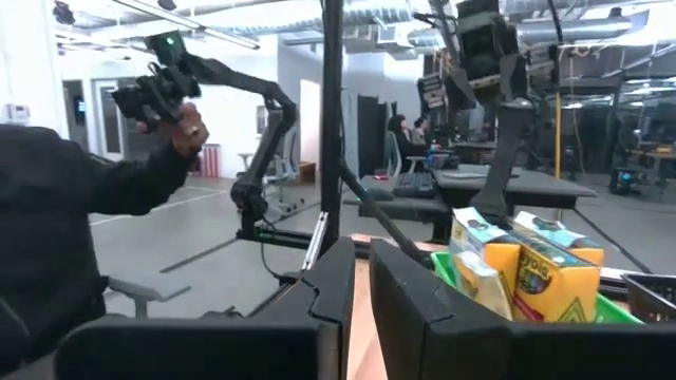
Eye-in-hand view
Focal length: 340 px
From the lens, the spot at pixel x=590, y=89 is about 4.72 m away.
Between the spot at pixel x=604, y=27 and the spot at pixel x=60, y=284, the greater distance from the camera belongs to the spot at pixel x=604, y=27.
The difference in camera distance, the spot at pixel x=634, y=86 minus the spot at pixel x=664, y=255, is 1.55 m.
In the depth comparison of the spot at pixel x=19, y=87 and the spot at pixel x=325, y=133, the closer one is the spot at pixel x=325, y=133.
In the real scene, the spot at pixel x=604, y=27 and the spot at pixel x=590, y=89 are separated by 0.80 m, point to point.
